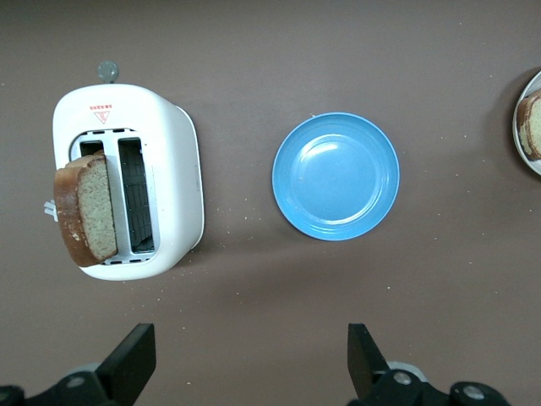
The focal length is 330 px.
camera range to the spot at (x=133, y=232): 38.9 cm
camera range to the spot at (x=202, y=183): 52.5 cm
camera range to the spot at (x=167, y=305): 54.7 cm
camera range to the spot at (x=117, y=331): 54.9 cm
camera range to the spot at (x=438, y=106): 52.5 cm
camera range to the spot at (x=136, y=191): 40.1 cm
